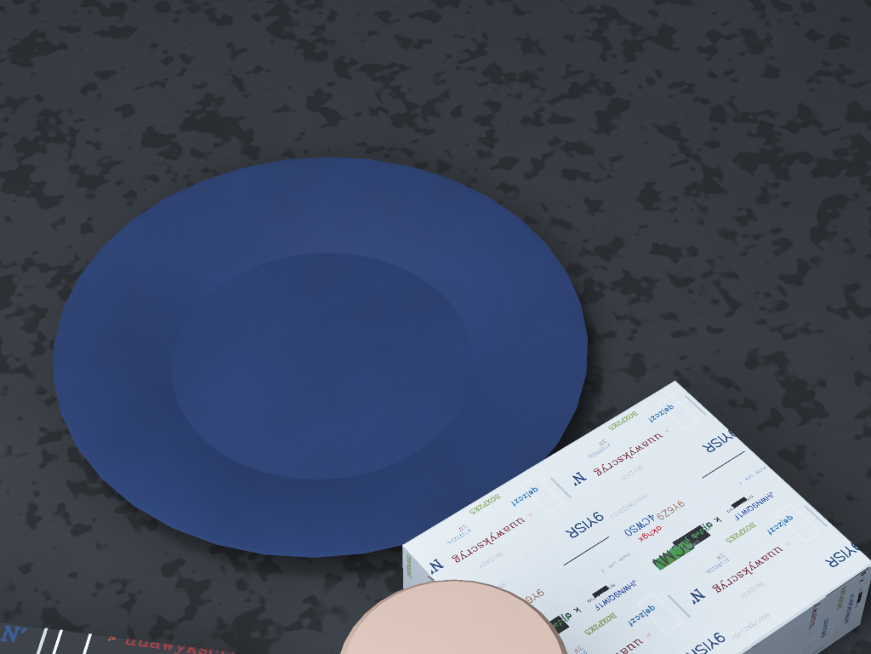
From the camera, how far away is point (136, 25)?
99.8 cm

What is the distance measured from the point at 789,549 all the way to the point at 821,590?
0.019 m

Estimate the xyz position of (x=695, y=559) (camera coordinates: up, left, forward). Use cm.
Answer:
(-7.9, -8.8, 75.3)

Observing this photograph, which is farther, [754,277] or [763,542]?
[754,277]

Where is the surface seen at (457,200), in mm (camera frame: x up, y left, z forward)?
(51, -9, 902)

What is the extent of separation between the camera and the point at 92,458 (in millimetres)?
811

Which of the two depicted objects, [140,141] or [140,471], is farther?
[140,141]

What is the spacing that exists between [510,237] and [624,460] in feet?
0.459

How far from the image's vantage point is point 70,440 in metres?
0.837

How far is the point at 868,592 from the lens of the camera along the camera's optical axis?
0.789 m

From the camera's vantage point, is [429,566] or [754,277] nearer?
[429,566]

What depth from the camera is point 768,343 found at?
0.869m

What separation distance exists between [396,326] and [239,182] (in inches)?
3.78

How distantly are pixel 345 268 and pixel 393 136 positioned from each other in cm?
8.4

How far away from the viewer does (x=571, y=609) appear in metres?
0.739

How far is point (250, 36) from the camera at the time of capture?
0.993 m

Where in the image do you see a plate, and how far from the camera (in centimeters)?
(319,355), 86.0 centimeters

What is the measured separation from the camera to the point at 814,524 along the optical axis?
2.502ft
